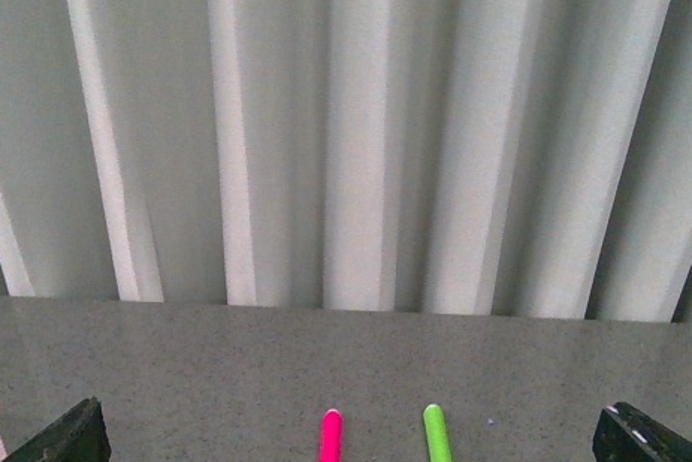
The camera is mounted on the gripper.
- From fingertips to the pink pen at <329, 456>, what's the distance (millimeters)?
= 357
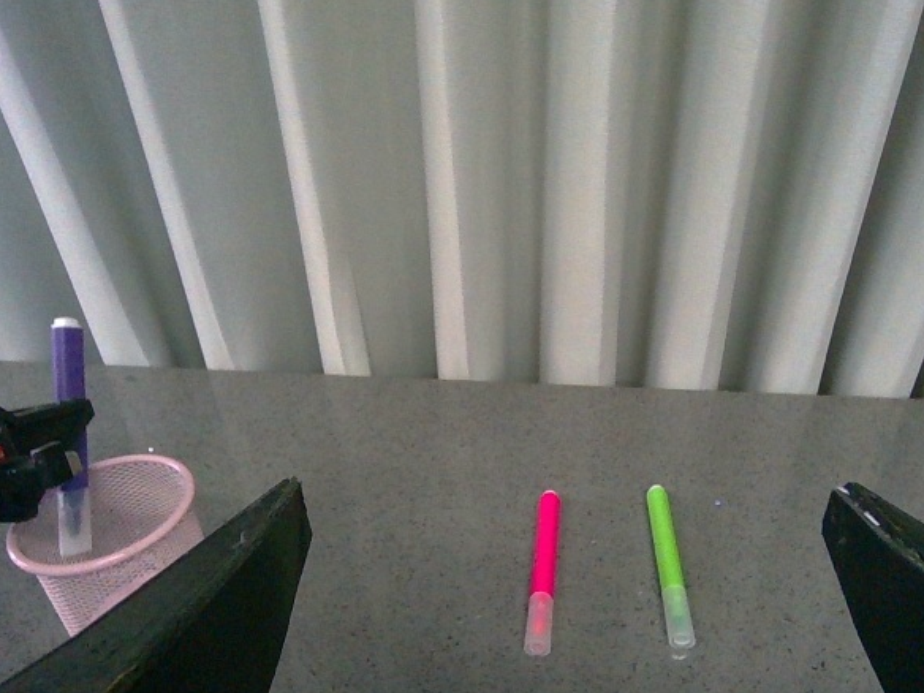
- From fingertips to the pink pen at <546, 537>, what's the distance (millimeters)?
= 357
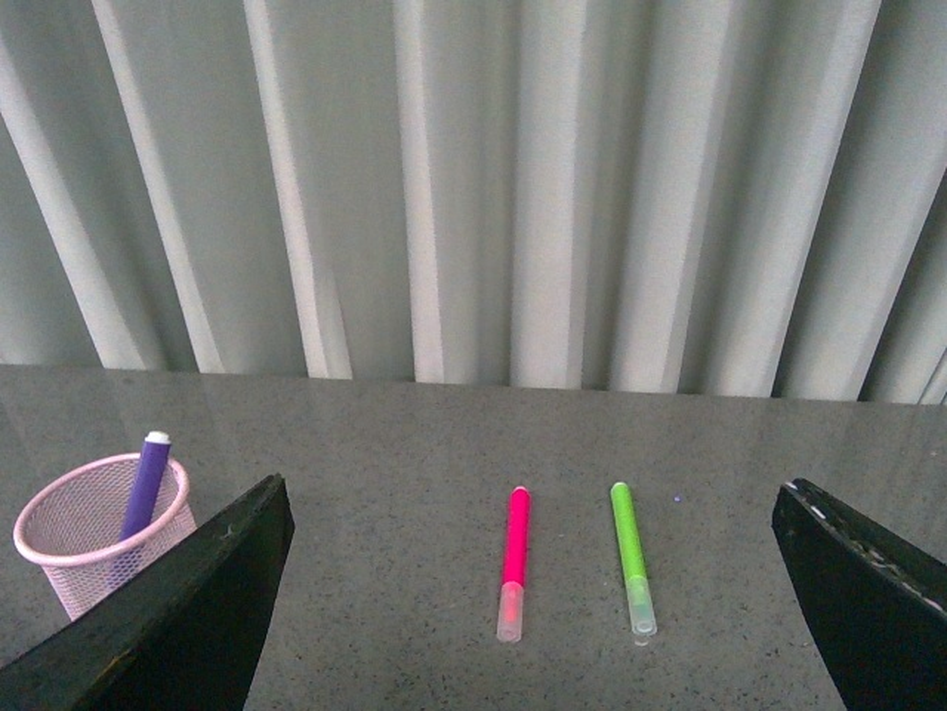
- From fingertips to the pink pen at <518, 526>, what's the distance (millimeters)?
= 360
